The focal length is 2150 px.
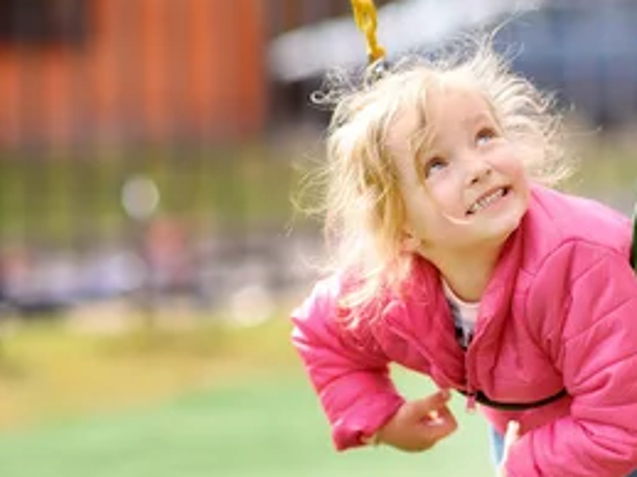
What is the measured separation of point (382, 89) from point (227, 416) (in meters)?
4.73

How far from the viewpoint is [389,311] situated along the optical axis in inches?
125

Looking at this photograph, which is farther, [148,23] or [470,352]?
[148,23]

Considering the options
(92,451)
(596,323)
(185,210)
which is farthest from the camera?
(185,210)

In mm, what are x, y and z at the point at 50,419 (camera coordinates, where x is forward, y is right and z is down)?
(7763, -954, 646)

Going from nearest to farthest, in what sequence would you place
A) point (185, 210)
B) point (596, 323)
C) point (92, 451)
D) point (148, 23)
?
point (596, 323), point (92, 451), point (185, 210), point (148, 23)

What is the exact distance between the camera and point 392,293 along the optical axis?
10.5ft

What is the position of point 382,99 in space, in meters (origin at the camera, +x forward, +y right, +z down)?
(3.11, 0.09, -0.20)

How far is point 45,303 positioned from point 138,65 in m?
8.07

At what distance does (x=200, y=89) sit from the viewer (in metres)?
17.9

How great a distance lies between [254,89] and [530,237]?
46.8 feet

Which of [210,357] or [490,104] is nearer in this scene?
[490,104]

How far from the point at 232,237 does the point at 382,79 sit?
9.83 meters

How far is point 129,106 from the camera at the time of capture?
672 inches

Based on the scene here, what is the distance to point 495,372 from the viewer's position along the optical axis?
312 cm

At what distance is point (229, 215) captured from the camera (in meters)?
14.0

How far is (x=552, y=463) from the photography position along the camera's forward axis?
9.81 feet

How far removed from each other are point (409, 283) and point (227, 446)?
4.10 m

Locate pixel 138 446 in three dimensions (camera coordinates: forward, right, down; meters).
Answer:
(7.24, -0.60, 0.69)

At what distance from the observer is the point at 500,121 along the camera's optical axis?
10.2 feet

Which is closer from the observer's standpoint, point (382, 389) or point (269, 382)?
point (382, 389)

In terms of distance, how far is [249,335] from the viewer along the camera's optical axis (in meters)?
9.60

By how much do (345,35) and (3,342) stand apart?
8.39 m
